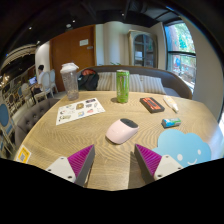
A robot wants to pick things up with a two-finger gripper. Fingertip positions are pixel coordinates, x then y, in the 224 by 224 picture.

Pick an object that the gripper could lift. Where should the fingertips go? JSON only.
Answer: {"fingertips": [[168, 117], [175, 130]]}

